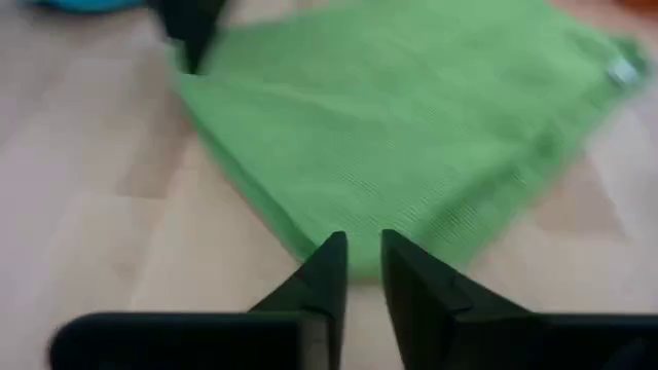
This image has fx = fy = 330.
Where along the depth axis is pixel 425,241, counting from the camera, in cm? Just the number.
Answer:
15.9
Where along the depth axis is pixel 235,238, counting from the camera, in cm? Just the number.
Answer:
15.4
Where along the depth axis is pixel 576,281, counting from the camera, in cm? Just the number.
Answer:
15.4
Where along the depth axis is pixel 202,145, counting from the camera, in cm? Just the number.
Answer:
18.2
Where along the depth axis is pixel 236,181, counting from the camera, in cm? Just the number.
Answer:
17.1
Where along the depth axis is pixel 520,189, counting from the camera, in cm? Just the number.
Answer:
18.0
